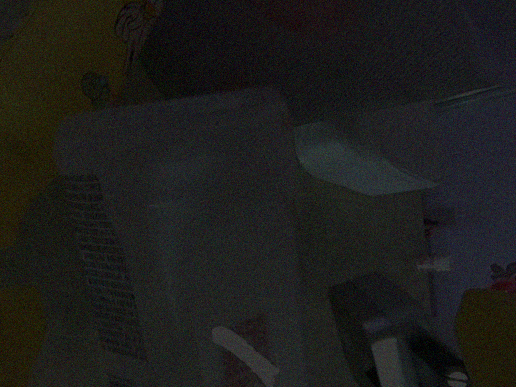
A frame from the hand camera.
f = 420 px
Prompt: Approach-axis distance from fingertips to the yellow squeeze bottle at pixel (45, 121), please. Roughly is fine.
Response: Around 11 cm forward.

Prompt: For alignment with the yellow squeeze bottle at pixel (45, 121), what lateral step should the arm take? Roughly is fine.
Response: Looks like 10 cm left.

